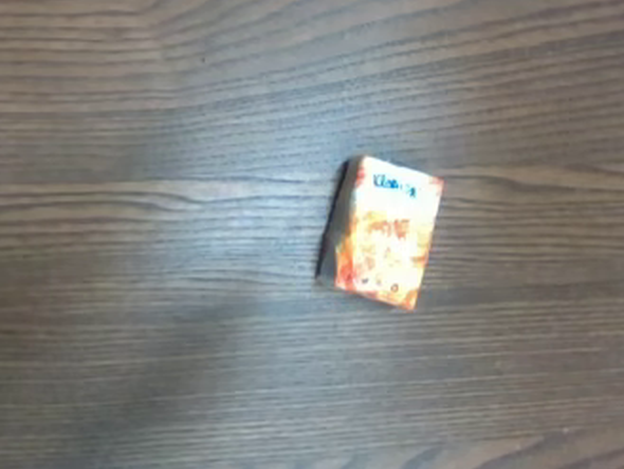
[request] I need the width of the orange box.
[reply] 2.3in
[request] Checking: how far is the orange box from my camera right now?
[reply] 13.2in
